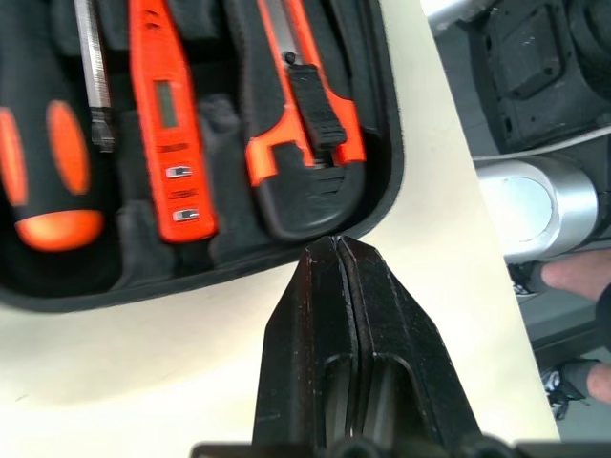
Tell me the distance from the camera to point (380, 171). Answer: 129 millimetres.
What's the depth to point (490, 337)? Answer: 153 millimetres.
Distance from point (540, 229) to point (293, 189)? Answer: 255 millimetres.
